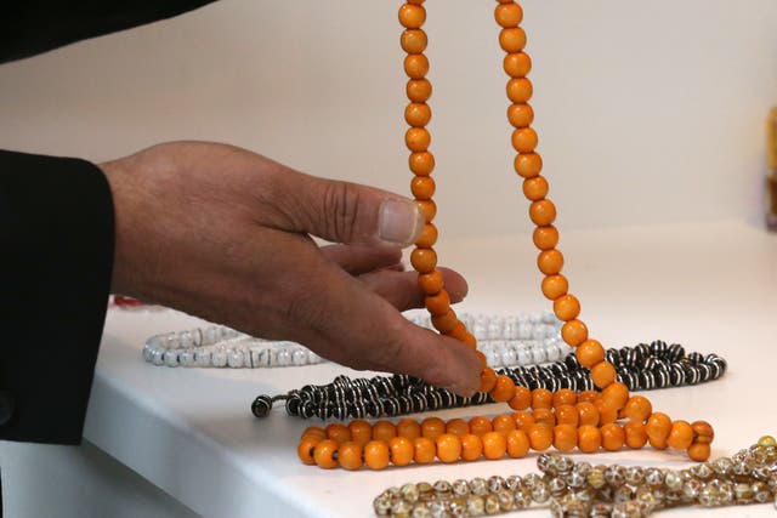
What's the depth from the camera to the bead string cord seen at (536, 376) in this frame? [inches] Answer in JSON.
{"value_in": 34.7}

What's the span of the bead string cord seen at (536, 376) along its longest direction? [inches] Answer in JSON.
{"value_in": 8.1}

